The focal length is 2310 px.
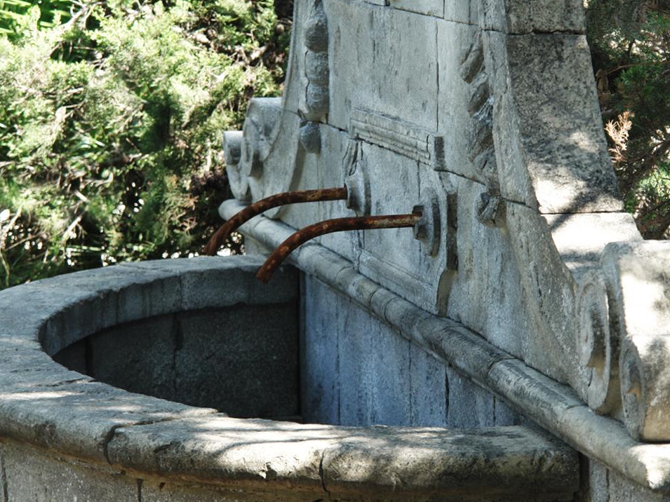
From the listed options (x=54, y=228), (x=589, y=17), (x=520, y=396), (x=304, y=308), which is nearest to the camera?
(x=520, y=396)

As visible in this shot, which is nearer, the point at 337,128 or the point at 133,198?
the point at 337,128

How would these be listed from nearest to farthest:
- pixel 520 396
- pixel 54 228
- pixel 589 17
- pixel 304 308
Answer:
pixel 520 396 → pixel 589 17 → pixel 304 308 → pixel 54 228

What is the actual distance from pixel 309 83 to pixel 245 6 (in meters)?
5.83

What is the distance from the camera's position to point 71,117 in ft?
49.6

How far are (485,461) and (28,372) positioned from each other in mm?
2171

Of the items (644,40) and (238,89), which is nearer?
(644,40)

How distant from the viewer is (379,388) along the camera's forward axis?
8513 mm

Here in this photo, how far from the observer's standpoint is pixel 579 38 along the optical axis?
19.6ft

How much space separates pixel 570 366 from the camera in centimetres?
546

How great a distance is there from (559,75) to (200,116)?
28.8 ft

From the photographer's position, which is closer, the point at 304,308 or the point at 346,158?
the point at 346,158

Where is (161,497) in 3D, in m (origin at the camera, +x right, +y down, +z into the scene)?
(-0.43, 0.61, 5.75)

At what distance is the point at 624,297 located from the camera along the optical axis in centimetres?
482

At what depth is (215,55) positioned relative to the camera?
14.9 m

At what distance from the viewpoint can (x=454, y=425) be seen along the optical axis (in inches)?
275

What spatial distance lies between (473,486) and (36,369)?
7.27ft

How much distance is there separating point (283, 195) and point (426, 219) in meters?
1.42

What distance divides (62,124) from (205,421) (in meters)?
9.12

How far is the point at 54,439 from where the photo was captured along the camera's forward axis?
595 cm

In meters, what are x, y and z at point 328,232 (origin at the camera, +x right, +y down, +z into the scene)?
(-0.02, -0.06, 7.44)

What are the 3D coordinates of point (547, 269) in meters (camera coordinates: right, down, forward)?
(0.52, 0.05, 5.63)

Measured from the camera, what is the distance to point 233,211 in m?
11.9
